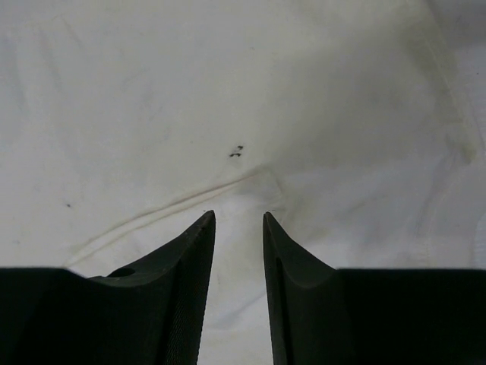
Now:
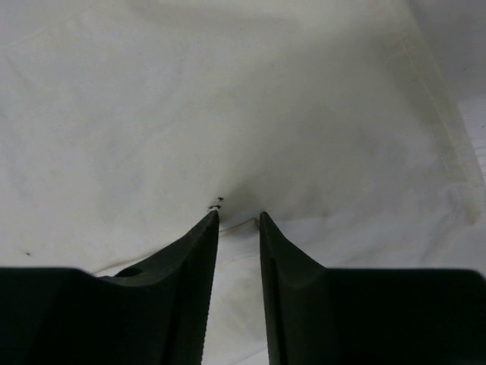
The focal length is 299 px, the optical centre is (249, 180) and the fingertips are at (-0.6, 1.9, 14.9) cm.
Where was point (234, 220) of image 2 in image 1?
[252, 168]
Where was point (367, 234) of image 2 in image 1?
[373, 180]
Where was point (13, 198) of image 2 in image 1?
[59, 151]
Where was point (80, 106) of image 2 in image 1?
[123, 62]
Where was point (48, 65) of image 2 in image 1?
[97, 25]
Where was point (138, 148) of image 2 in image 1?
[169, 101]
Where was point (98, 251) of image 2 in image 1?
[130, 201]
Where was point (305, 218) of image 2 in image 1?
[315, 168]
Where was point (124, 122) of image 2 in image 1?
[158, 76]
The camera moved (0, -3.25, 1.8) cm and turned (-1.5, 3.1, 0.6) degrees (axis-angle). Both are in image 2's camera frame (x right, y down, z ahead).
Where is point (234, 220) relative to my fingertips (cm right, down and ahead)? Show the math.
Same point in image 1: (252, 168)
Lens distortion: small
Without the rotation = (252, 168) rotated by (1.5, -3.1, -0.6) degrees = (236, 160)
Disparity in y = 160 - 220 = -60 px
Pixels from centre = 160 - 180 = -20 px
Depth = (focal length * move down - pixels from centre * move ahead) / disparity = (299 * (-3.25) - (-20) * 1.8) / (-60) = (-971.75 - (-36)) / (-60) = -935.75 / (-60) = 15.6 cm
Right of the camera = (x - centre x) * depth / focal length = (234 - 249) * 15.6 / 299 = -0.8 cm
Down from the camera = (y - centre y) * depth / focal length = (220 - 180) * 15.6 / 299 = 2.1 cm
From the fingertips = (right, down, depth) - fingertips = (-0.8, 2.1, 15.6) - (-0.6, 1.9, 14.9) = (-0.2, 0.2, 0.7) cm
Between the fingers? yes
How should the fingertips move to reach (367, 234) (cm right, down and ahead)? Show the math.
Same point in image 1: (373, 180)
Lens distortion: small
Without the rotation = (373, 180) rotated by (1.5, -3.1, -0.6) degrees = (354, 171)
Disparity in y = 171 - 234 = -63 px
Pixels from centre = 171 - 180 = -9 px
Depth = (focal length * move down - pixels from centre * move ahead) / disparity = (299 * (-3.25) - (-9) * 1.8) / (-63) = (-971.75 - (-16.2)) / (-63) = -955.55 / (-63) = 15.2 cm
Right of the camera = (x - centre x) * depth / focal length = (367 - 249) * 15.2 / 299 = 6.0 cm
Down from the camera = (y - centre y) * depth / focal length = (234 - 180) * 15.2 / 299 = 2.7 cm
From the fingertips = (right, down, depth) - fingertips = (6.0, 2.7, 15.2) - (-0.6, 1.9, 14.9) = (6.6, 0.8, 0.3) cm
Between the fingers? no
